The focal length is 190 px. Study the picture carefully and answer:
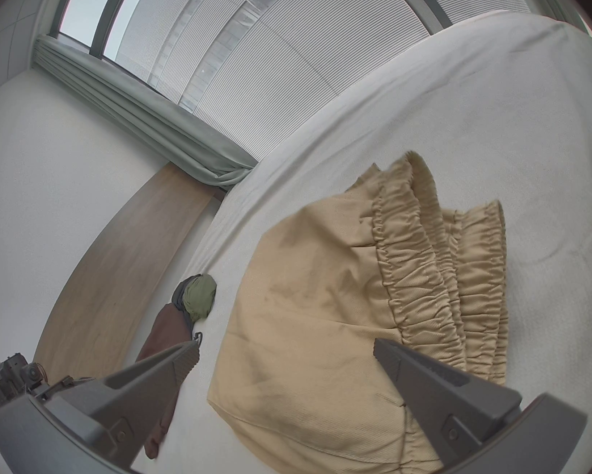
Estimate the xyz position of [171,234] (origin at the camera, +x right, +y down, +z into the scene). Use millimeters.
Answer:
(-684, -21, 907)

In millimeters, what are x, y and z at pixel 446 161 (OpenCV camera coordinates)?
(147, -76, 149)

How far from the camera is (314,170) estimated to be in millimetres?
367

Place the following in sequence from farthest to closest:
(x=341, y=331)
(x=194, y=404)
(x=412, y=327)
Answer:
(x=194, y=404), (x=341, y=331), (x=412, y=327)

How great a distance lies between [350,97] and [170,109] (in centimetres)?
100.0

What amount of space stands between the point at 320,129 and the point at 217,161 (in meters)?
0.791

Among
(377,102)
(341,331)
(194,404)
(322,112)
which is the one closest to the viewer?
(341,331)

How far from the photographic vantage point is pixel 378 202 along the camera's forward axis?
4.26 inches

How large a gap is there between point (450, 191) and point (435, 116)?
0.148 metres

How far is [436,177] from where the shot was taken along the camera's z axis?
150 mm

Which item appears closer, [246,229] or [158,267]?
[246,229]

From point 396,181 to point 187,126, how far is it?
1.244 meters

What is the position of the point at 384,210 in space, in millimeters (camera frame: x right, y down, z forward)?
(50, -16, 102)

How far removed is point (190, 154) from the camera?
1.020 meters

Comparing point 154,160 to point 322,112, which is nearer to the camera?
point 322,112

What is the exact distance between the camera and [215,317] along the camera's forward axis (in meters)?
0.318

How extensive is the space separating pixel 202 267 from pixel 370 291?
0.607 m

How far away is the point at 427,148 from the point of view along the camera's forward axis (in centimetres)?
17.7

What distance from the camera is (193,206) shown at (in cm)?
107.1

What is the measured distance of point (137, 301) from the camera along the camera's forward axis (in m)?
0.658

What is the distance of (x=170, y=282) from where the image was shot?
0.841 metres

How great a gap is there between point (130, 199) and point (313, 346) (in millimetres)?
1190

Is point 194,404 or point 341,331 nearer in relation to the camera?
point 341,331
